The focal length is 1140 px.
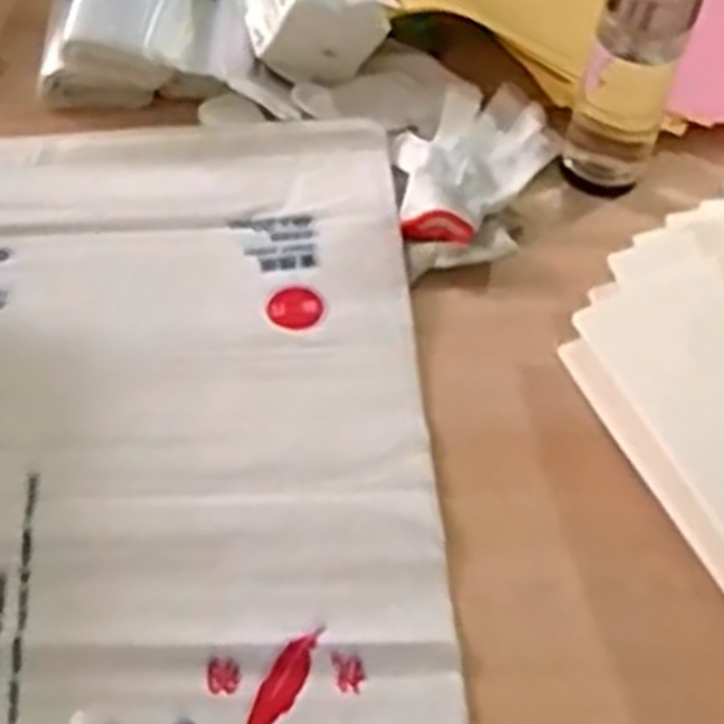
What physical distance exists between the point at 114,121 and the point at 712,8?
0.53 meters

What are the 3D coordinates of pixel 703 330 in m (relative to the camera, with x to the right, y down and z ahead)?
(0.221, -0.022, 0.773)

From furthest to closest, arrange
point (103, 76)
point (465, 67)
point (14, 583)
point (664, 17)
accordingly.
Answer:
point (465, 67), point (103, 76), point (664, 17), point (14, 583)

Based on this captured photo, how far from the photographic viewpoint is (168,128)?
916mm

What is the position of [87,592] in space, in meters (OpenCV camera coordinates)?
(-0.163, 0.137, 0.671)

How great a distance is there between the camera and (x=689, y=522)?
71.6 centimetres

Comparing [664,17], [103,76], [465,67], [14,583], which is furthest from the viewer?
[465,67]

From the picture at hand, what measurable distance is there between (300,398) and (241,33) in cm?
35.2

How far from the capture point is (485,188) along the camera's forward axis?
2.890ft

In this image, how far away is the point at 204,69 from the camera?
0.91m

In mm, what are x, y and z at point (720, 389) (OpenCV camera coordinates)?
(224, 16, 748)

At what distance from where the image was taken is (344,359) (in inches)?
31.32

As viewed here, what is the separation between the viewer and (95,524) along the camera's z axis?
69.7 centimetres

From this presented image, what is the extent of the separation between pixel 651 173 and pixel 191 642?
1.726 feet

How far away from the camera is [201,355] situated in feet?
2.59

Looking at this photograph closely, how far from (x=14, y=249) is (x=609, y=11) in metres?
0.47

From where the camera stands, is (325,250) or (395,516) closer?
(395,516)

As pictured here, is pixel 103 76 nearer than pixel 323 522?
No

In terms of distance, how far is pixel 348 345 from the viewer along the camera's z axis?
0.80 metres

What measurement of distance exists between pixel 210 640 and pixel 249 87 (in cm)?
46.1

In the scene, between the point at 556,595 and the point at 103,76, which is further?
the point at 103,76

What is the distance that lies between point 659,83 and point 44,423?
0.50 m

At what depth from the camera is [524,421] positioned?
78.4 centimetres
